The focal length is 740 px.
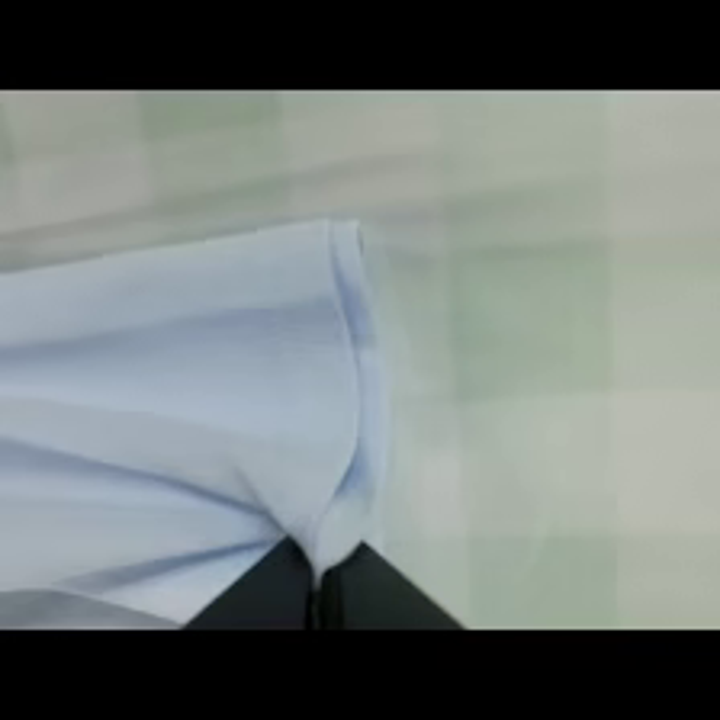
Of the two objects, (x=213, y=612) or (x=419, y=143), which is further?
(x=419, y=143)

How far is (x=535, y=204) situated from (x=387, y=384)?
6.2cm

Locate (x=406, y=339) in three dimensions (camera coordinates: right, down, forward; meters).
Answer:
(0.026, -0.017, 0.207)

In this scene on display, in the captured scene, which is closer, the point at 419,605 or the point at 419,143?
the point at 419,605

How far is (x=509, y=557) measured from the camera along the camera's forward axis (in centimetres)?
21.6

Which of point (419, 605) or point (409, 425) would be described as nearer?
point (419, 605)

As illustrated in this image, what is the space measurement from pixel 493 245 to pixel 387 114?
44 millimetres

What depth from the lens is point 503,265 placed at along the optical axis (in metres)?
0.20

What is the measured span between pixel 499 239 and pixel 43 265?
13.4 cm

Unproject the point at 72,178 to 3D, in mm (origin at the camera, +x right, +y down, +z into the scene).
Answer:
(-70, -65, 216)

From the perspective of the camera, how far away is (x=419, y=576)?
0.22m

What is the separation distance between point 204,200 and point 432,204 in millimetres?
64

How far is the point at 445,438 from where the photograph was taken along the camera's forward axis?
21.1cm

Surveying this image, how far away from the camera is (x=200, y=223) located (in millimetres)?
211

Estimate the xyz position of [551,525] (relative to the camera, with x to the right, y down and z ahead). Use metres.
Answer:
(0.068, 0.036, 0.211)

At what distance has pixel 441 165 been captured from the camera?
19.4cm

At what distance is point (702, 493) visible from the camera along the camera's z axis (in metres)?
0.20

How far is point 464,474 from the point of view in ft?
0.70

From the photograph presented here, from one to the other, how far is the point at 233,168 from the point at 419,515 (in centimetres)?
11.3

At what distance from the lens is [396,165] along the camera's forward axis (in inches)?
7.72

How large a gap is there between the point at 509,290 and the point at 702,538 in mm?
87
